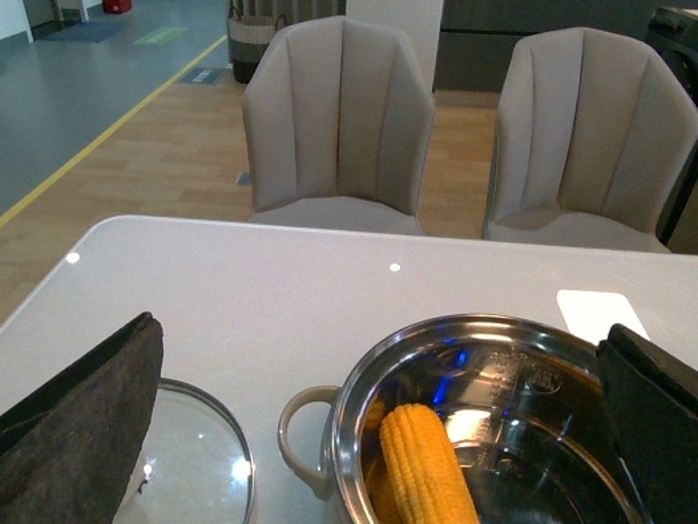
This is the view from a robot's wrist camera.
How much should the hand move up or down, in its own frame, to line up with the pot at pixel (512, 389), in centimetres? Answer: 25.1 down
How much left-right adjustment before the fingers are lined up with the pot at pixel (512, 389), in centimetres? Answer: 13.6 right
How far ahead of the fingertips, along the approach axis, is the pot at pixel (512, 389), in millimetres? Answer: 219
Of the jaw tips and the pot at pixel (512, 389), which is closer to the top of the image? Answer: the jaw tips
